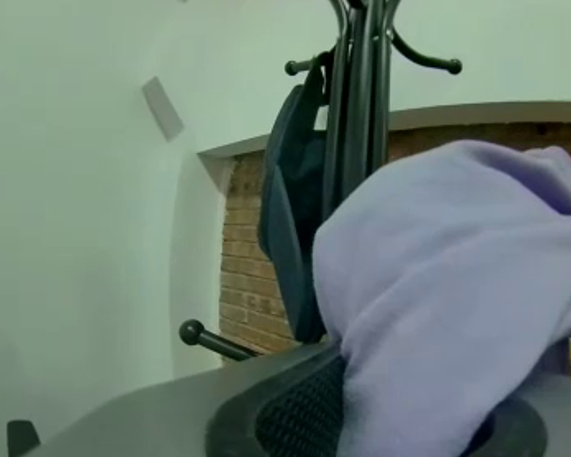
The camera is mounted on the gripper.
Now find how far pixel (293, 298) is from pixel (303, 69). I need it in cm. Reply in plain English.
From pixel (303, 69) to pixel (293, 298) it is 28.3 cm.
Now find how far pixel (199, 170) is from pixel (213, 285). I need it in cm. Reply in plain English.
From pixel (213, 285) to pixel (199, 170) it is 43.1 cm.
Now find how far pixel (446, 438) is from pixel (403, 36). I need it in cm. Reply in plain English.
From pixel (403, 36) to pixel (446, 438) it is 69.9 cm.
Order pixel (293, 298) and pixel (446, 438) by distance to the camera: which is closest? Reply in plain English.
From the camera's viewpoint, the closer of pixel (293, 298) and pixel (446, 438) is pixel (446, 438).
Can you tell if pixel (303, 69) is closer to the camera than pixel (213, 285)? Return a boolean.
True
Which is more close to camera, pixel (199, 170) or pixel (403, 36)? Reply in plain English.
For pixel (199, 170) versus pixel (403, 36), closer to the camera is pixel (403, 36).
